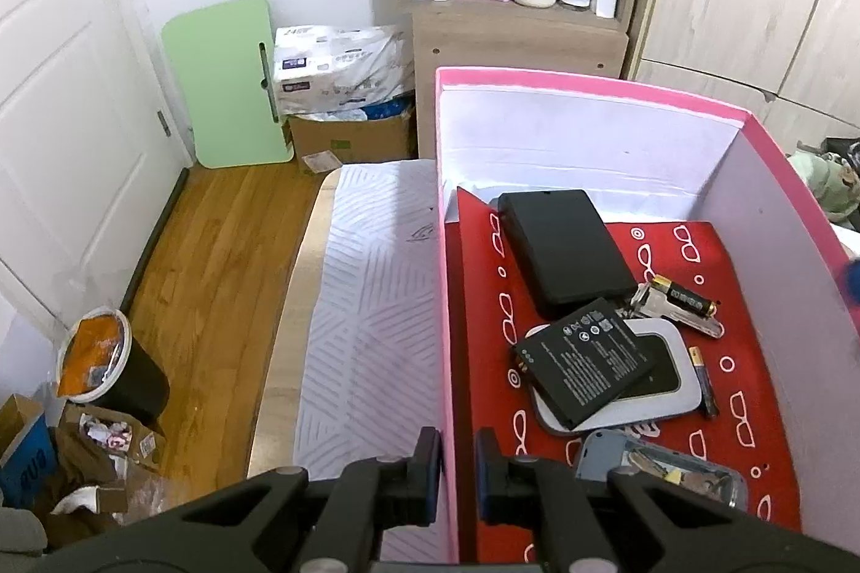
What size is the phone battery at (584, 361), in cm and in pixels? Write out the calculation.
True size: about 4.7 cm
Endpoints: (556, 322), (612, 399)
Size in pixels = sqrt((612 - 556)^2 + (399 - 322)^2) = 95 px
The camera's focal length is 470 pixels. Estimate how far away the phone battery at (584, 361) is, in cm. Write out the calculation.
Distance from the camera = focal length * true size / size in pixels = 470 * 4.7 / 95 = 23.3 cm
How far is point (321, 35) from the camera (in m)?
0.920
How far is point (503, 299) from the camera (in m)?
0.245
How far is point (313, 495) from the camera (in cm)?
8.2
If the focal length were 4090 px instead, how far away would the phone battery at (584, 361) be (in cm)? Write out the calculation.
Distance from the camera = focal length * true size / size in pixels = 4090 * 4.7 / 95 = 202.3 cm
